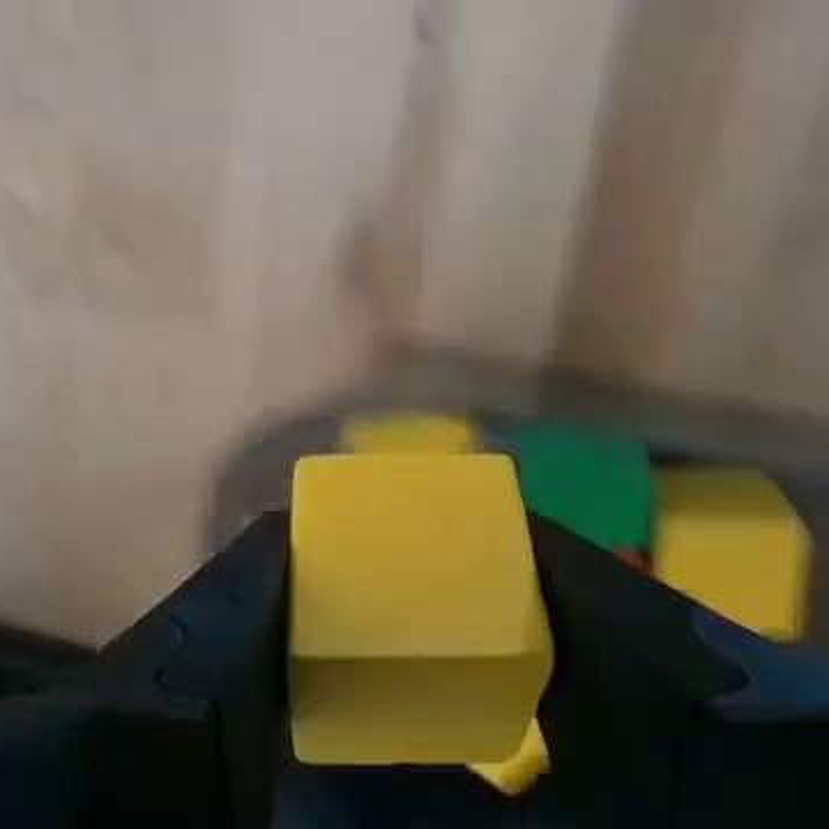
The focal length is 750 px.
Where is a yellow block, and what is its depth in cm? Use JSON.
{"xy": [417, 634], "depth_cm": 8.1}
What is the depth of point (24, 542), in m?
0.27
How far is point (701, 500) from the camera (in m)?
0.17
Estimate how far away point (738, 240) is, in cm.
18.0
